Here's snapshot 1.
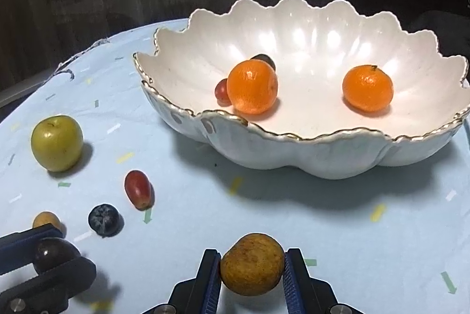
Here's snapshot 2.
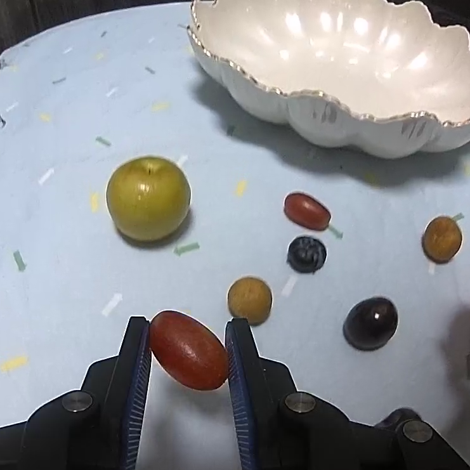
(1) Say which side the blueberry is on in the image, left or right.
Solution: Right
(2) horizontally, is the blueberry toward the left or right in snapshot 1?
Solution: Left
